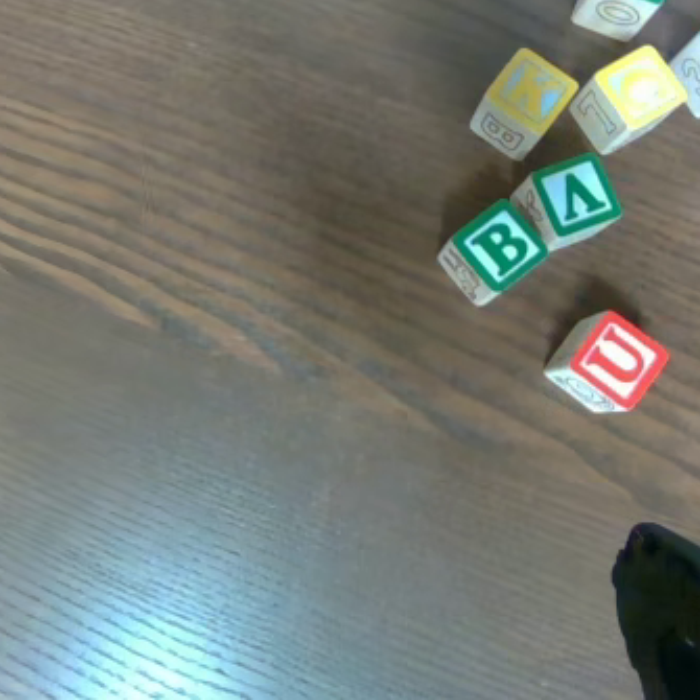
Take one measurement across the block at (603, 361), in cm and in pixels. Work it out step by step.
True span: about 3.7 cm
Edges: (568, 335), (645, 392)
Span in pixels = sqrt((645 - 568)^2 + (392 - 335)^2) = 96 px
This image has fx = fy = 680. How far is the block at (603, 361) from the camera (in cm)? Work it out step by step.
Depth = focal length * true span / span in pixels = 680 * 3.7 / 96 = 26.2 cm
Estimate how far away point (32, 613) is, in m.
0.291
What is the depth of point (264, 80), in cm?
32.6
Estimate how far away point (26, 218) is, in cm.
31.9
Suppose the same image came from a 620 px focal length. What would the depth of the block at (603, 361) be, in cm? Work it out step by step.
Depth = focal length * true span / span in pixels = 620 * 3.7 / 96 = 23.9 cm
